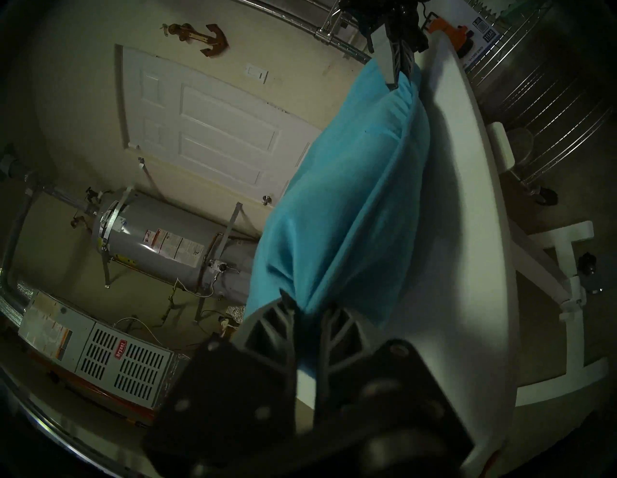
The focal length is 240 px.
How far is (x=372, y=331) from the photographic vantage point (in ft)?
0.29

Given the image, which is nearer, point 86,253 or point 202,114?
point 202,114

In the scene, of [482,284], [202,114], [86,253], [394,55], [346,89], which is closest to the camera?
[482,284]

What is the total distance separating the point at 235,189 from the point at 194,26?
111.5 cm

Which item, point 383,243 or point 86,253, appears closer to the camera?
point 383,243

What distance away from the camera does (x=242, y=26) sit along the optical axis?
89.5 cm

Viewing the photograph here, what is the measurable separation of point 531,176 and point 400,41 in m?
0.77

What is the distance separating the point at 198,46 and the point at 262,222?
133.5cm

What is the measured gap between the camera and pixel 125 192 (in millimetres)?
1694

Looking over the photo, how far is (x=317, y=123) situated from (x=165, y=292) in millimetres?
1913

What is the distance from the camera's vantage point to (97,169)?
5.996ft

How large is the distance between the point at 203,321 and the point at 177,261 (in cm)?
64.0

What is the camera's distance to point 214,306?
209.4cm

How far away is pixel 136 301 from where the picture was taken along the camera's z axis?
6.187 ft

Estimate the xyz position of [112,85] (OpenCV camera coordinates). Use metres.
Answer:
(-1.222, -0.954, 1.173)

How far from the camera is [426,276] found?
0.19 meters

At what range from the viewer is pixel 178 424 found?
4.8 centimetres

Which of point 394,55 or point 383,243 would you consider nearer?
point 383,243

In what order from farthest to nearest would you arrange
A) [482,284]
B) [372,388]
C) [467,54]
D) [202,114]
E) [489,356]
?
[202,114]
[467,54]
[482,284]
[489,356]
[372,388]

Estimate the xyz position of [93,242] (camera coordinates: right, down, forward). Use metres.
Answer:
(-1.734, 0.037, 1.649)

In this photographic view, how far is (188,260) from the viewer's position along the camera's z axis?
5.703ft

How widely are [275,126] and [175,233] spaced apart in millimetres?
1121

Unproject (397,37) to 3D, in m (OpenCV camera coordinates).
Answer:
(0.111, -0.246, 0.248)
